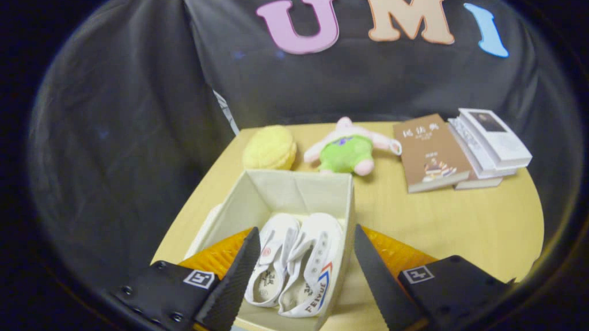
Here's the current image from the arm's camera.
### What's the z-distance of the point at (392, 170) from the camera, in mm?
455mm.

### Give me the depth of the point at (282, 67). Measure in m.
The point at (282, 67) sits about 0.649m away.

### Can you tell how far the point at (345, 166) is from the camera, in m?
It's about 0.430m away.

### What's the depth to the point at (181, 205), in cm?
It's about 68.9cm away.

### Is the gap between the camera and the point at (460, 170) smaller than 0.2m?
nope

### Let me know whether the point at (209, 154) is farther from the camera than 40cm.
yep

